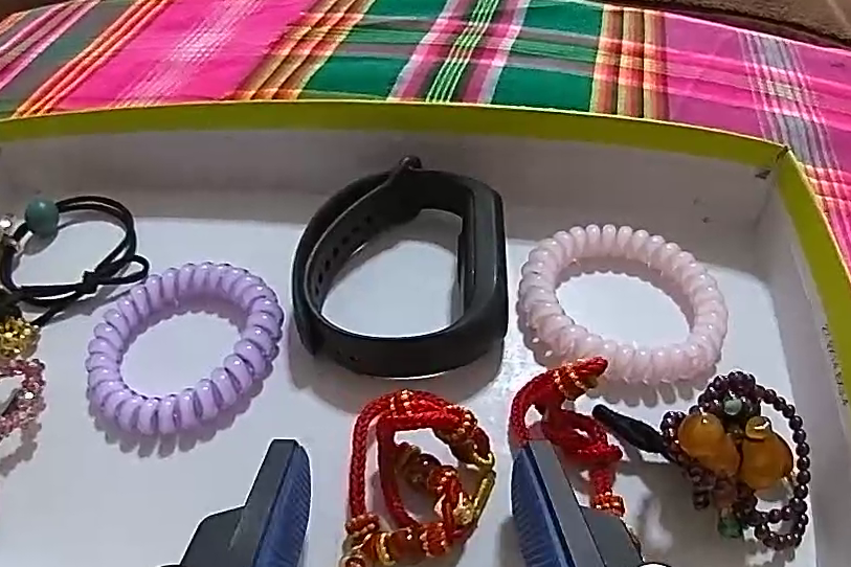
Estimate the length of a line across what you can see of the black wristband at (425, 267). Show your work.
Real size ~ 5.2 cm
Opposite edges: (293, 272), (505, 265)
Apparent size = sqrt((505 - 293)**2 + (272 - 265)**2) = 212 px
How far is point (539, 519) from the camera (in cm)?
10.1
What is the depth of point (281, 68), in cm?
26.4
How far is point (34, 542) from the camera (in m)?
0.128
